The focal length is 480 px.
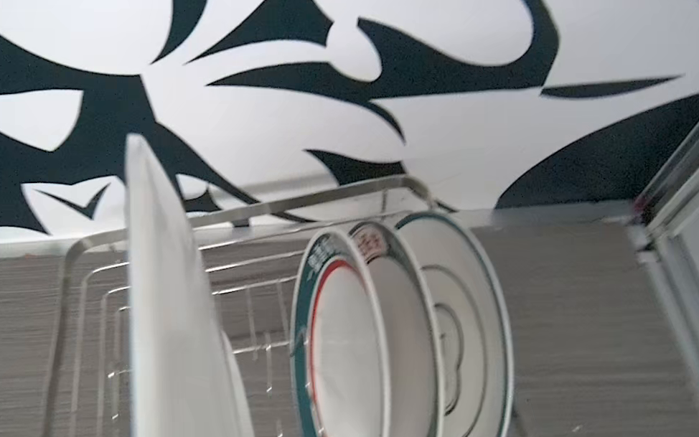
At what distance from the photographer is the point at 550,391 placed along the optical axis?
0.43 m

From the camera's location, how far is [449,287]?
32.7 cm

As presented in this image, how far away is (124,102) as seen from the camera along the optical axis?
41.0 centimetres

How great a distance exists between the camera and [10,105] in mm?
394

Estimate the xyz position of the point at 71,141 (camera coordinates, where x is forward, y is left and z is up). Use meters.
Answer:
(0.432, 0.269, 0.070)

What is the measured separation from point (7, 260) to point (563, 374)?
22.64 inches

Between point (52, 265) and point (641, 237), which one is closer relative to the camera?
point (52, 265)

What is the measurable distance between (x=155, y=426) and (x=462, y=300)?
10.82 inches

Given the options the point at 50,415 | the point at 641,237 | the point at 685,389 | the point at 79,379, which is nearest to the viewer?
the point at 50,415

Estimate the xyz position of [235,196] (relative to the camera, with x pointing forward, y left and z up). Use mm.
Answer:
(512, 127, 20)

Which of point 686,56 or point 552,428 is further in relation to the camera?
point 686,56

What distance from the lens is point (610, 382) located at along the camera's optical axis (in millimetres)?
442

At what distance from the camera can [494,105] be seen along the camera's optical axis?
0.47m

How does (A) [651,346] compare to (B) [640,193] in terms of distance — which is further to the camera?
(B) [640,193]

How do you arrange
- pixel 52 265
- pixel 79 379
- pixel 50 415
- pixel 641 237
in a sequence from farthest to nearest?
pixel 641 237
pixel 52 265
pixel 79 379
pixel 50 415

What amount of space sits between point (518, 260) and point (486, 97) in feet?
0.49

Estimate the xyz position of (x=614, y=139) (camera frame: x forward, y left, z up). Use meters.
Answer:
(0.512, -0.231, 0.061)

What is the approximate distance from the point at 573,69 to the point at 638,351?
0.23 meters

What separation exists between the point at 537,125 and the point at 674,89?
0.326 feet

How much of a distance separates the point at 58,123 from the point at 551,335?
1.580ft

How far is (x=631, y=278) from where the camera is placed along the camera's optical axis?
1.643ft

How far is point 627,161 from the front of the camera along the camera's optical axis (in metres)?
0.54

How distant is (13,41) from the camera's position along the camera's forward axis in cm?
35.4
